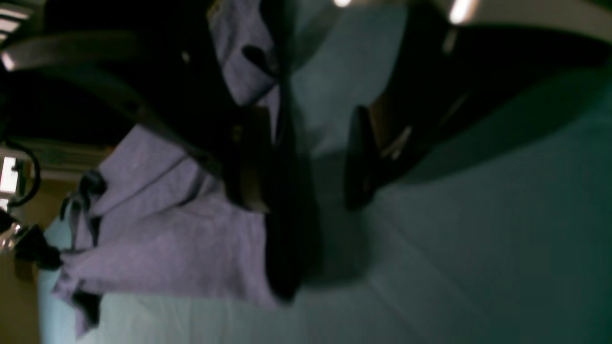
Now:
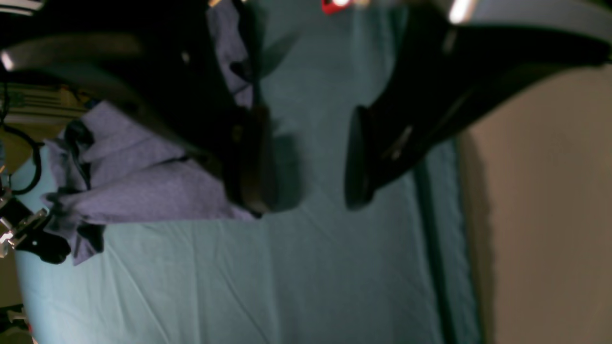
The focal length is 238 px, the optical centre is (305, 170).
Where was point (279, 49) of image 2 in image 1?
[317, 25]
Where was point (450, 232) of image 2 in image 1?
out of view
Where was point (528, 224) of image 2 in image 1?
out of view
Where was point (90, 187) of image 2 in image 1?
[96, 245]
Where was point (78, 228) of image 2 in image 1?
[73, 295]
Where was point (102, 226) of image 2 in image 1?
[99, 295]
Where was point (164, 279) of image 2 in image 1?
out of view
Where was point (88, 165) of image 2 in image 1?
[98, 220]
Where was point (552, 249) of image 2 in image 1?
out of view
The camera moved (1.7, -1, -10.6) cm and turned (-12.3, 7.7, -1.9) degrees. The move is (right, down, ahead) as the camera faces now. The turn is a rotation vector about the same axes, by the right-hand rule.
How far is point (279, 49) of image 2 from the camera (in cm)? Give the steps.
Match in image 1: (317, 25)
Lens distortion: too large to triangulate
Estimated depth ~ 24.9 cm
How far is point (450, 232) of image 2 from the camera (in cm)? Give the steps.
Match in image 1: out of view, so can't triangulate
Estimated depth ~ 17.2 cm
